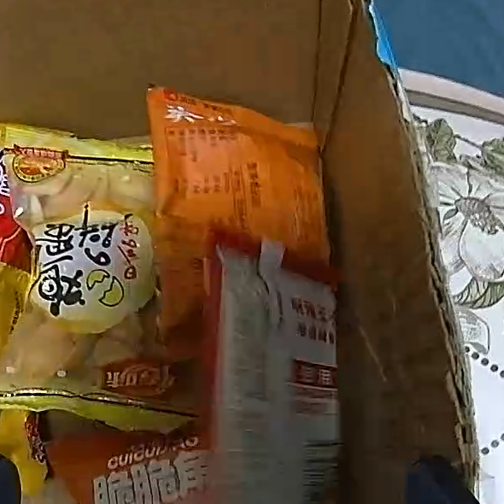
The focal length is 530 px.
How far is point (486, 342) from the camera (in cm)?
19.6
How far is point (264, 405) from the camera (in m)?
0.16
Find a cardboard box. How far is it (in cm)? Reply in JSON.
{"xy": [264, 22], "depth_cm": 16.6}
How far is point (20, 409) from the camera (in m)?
0.19
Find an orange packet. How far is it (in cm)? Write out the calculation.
Location: (231, 168)
Endpoints: (156, 210), (324, 201)
Span in the image = √((324 − 156)² + (210 − 201)²) = 168 px
Real span ≈ 6.0 cm
Depth = focal length × real span / span in the image = 530 × 6.0 / 168 = 18.9 cm
